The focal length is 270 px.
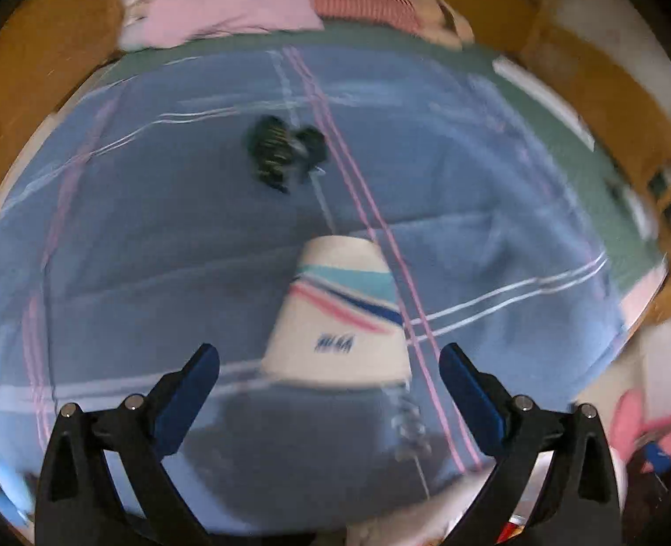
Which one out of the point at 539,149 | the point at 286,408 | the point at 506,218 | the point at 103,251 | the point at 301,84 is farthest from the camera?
the point at 539,149

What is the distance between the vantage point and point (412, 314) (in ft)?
0.645

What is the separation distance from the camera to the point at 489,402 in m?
0.068

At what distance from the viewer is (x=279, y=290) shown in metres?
0.191

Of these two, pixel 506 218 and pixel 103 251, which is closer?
pixel 103 251

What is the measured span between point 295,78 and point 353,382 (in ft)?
1.347

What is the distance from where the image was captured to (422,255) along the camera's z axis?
0.221 m

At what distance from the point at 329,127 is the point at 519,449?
321 millimetres

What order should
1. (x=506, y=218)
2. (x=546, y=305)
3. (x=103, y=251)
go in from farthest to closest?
1. (x=506, y=218)
2. (x=546, y=305)
3. (x=103, y=251)

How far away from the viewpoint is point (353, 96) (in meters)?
0.324

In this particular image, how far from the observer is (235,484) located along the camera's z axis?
129 millimetres

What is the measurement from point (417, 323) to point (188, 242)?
7.52 inches

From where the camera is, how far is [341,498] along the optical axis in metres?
0.133

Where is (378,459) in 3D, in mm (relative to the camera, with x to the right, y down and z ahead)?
(30, 125, 148)

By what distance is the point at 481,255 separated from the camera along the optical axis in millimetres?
231

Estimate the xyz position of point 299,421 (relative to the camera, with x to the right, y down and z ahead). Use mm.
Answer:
(-23, 96, 155)

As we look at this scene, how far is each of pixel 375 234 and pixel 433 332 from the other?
0.093 metres

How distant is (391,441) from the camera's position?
15.5 cm

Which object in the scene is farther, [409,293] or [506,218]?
[506,218]

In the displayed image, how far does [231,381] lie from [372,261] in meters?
0.120

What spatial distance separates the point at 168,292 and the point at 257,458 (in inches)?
5.30

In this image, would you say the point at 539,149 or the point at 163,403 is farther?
the point at 539,149

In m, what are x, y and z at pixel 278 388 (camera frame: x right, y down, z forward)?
(-0.037, 0.075, 0.162)
